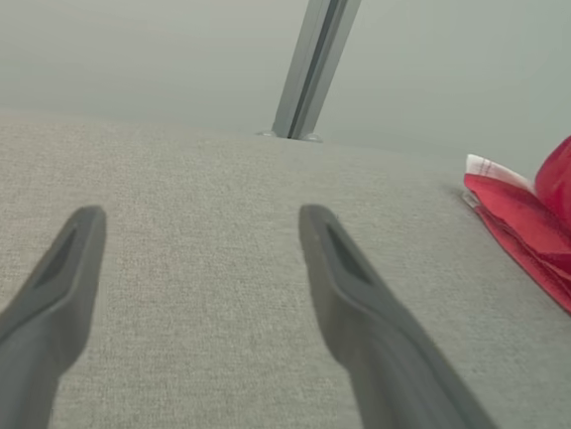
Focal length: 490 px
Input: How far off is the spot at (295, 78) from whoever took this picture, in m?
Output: The spot at (295, 78) sits about 0.706 metres away.
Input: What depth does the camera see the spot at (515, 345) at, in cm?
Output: 26.7 centimetres, roughly.
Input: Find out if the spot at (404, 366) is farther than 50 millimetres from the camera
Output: yes
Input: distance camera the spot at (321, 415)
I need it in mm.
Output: That's 199 millimetres.
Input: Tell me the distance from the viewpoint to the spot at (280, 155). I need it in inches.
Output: It's roughly 15.5 inches from the lens.
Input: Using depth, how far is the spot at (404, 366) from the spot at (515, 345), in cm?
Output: Just about 22.3 centimetres.
